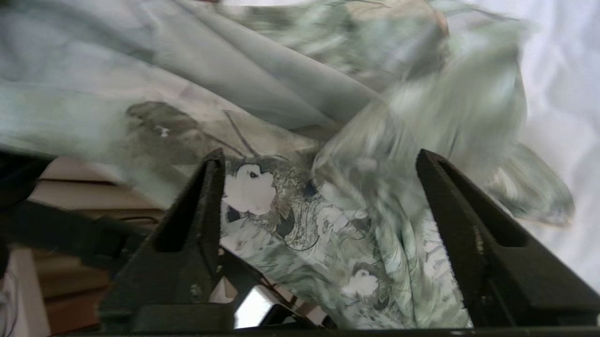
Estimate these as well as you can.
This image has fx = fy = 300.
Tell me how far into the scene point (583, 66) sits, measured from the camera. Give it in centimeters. 30.3
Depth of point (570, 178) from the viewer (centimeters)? 31.3
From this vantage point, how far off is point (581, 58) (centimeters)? 30.4
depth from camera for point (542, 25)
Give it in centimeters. 33.3
